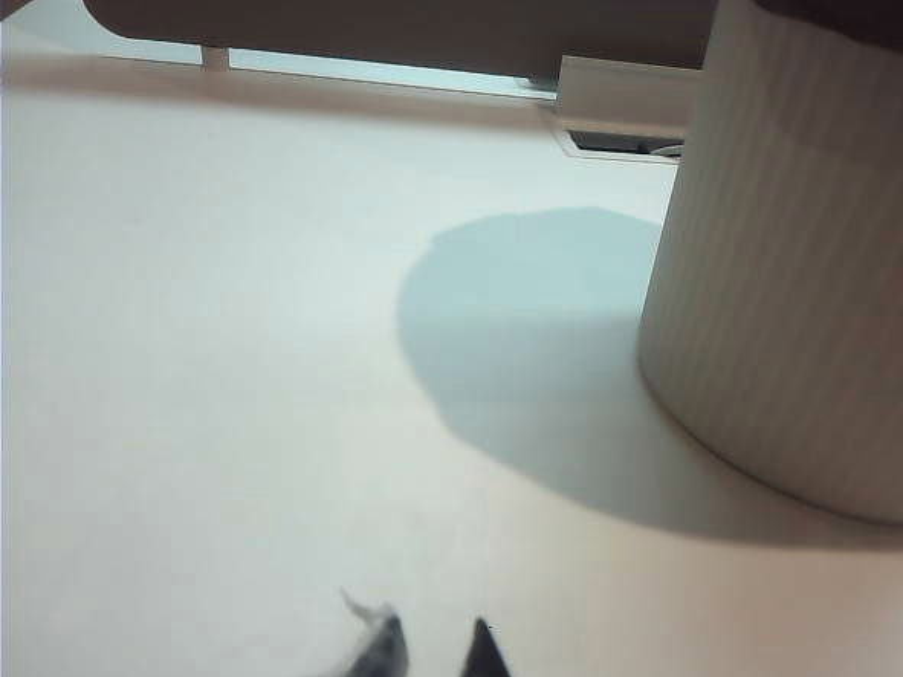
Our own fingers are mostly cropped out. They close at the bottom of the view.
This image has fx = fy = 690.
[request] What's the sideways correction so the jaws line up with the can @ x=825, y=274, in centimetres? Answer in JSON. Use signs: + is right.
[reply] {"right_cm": 11.9}
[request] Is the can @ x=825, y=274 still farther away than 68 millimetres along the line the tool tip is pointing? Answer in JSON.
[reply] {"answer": true}
